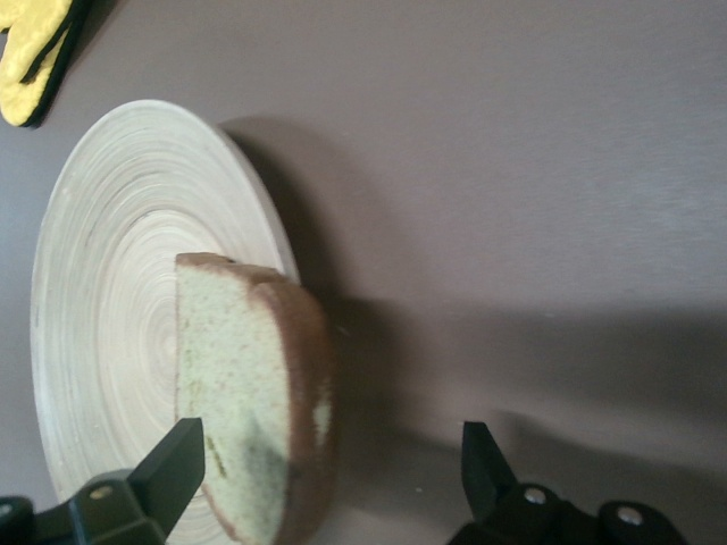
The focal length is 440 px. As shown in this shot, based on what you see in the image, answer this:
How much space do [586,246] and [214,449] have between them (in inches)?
6.70

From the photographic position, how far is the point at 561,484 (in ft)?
0.522

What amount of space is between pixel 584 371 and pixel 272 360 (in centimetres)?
10.9

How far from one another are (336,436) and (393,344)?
0.061 meters

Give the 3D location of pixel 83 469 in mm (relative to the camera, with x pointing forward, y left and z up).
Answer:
(319, 207, -143)

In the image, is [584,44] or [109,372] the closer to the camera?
[584,44]

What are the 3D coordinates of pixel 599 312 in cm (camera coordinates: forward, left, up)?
(15.2, -8.1, -1.3)

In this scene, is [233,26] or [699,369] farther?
[233,26]

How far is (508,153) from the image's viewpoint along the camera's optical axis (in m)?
0.170

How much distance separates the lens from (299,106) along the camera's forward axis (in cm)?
23.5

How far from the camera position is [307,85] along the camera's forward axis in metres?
0.231

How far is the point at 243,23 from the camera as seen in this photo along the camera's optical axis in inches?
10.29

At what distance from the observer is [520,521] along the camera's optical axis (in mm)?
97

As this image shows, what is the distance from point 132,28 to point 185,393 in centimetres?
29.5

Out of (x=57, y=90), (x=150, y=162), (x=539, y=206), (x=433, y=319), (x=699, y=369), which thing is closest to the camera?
(x=699, y=369)

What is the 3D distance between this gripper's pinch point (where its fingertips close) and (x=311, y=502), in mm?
26

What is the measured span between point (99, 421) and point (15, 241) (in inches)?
12.15

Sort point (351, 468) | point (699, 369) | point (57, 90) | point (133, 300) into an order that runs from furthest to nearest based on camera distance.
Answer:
point (57, 90)
point (133, 300)
point (351, 468)
point (699, 369)

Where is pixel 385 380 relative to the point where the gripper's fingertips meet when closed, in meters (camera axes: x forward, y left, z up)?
(0.040, -0.020, 0.010)

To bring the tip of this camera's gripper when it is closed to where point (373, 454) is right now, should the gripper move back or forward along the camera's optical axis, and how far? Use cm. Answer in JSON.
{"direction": "forward", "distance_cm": 4.4}

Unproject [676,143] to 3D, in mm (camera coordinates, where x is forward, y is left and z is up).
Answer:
(139, -99, 42)

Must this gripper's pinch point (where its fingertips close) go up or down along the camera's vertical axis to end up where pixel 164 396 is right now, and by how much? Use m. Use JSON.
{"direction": "down", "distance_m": 0.021}

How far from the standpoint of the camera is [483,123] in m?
0.176

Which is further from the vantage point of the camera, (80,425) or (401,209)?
(80,425)

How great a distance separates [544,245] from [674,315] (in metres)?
0.046

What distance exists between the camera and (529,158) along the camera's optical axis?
165 millimetres

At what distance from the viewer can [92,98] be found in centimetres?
38.3
